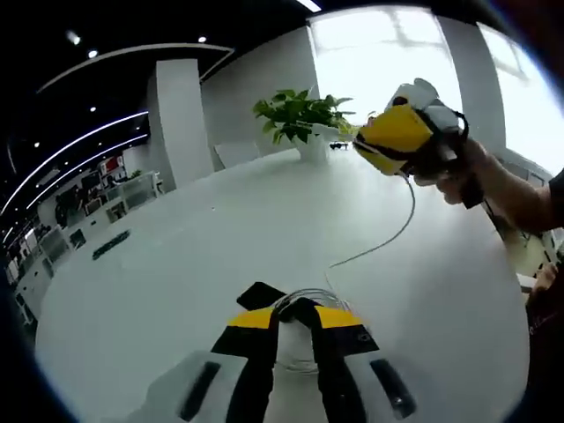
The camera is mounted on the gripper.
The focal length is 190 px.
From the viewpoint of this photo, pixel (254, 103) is 93.9 inches away.
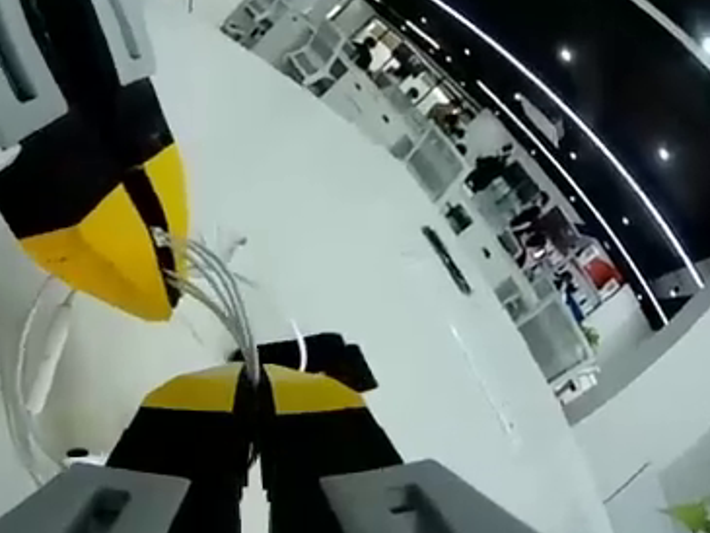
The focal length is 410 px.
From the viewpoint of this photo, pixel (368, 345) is 12.7 inches away.
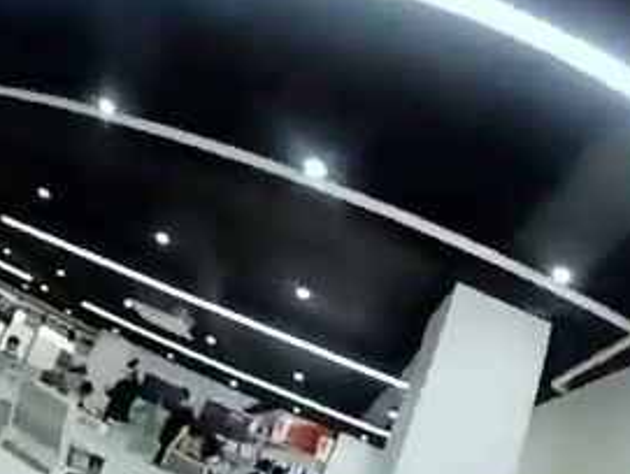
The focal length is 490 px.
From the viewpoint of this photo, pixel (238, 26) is 95.8 inches away.
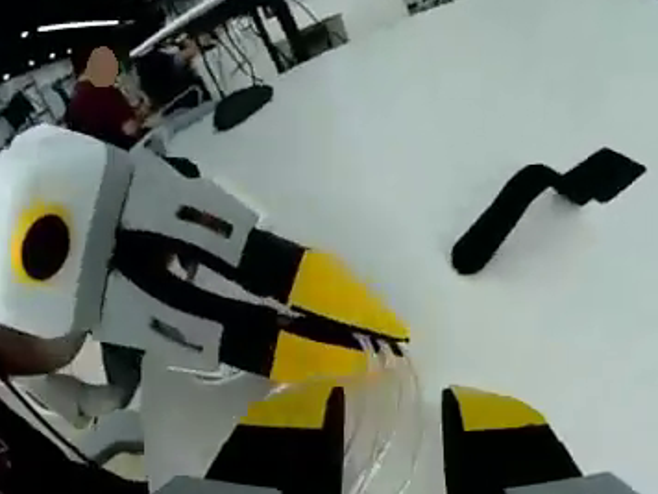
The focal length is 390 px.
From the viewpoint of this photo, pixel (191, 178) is 6.2 inches away.
